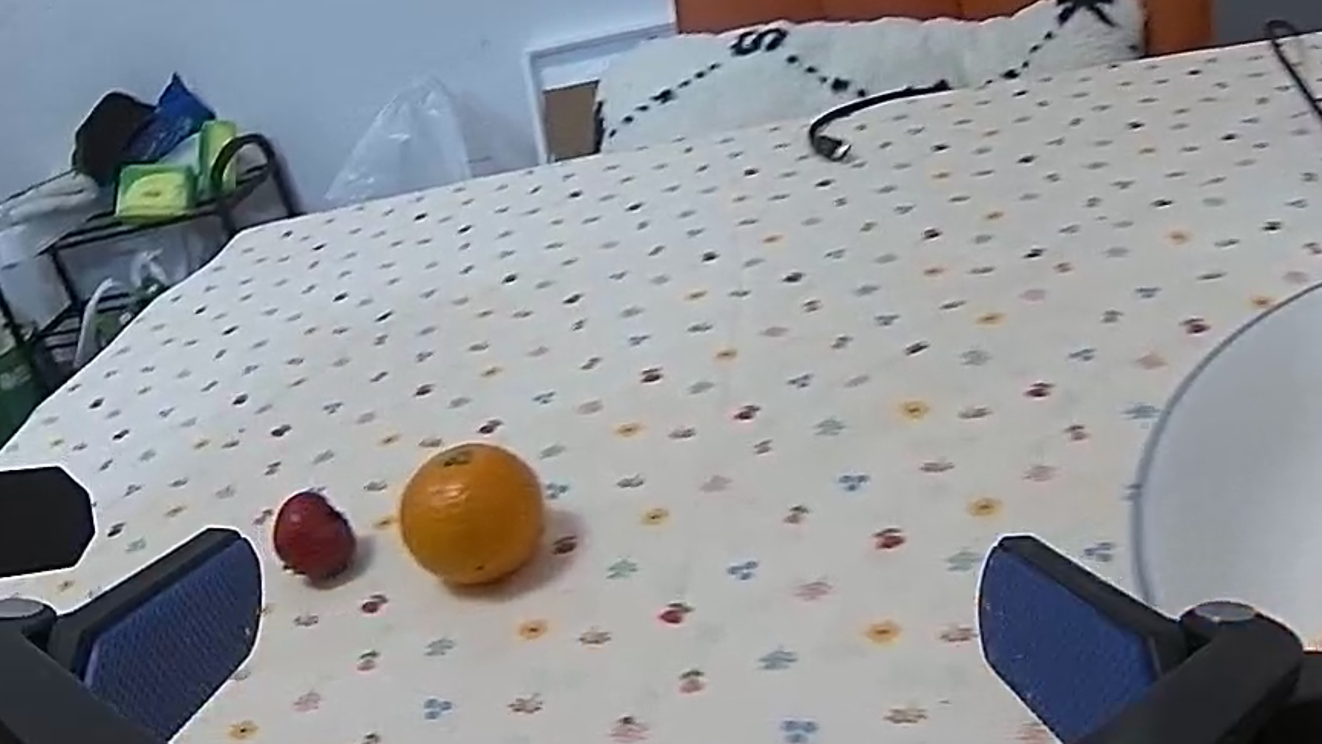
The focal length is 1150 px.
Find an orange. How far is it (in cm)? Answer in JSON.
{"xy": [475, 512], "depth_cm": 29.3}
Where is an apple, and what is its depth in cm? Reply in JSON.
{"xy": [314, 539], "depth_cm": 31.6}
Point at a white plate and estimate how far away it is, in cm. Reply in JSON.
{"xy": [1308, 463], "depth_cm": 22.7}
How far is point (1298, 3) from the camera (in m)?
1.59
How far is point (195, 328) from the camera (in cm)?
53.5
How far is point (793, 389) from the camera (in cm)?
35.2
